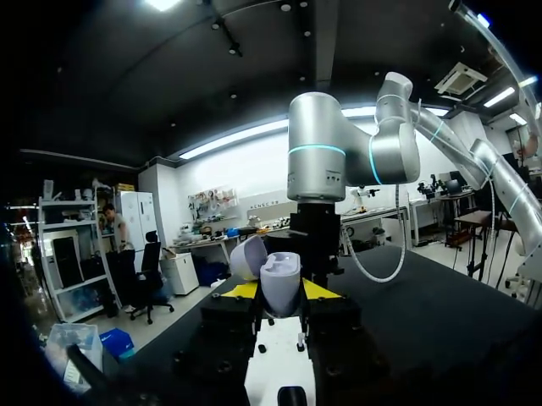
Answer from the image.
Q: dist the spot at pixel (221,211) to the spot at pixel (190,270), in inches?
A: About 50.6 in.
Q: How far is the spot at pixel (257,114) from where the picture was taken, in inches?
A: About 117.6 in.
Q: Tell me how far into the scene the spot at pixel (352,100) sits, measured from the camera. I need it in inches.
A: About 103.5 in.
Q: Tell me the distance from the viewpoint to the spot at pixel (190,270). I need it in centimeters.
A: About 249.4 cm.
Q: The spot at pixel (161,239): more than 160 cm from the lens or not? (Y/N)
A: Y.
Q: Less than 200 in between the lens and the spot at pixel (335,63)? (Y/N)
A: Y.
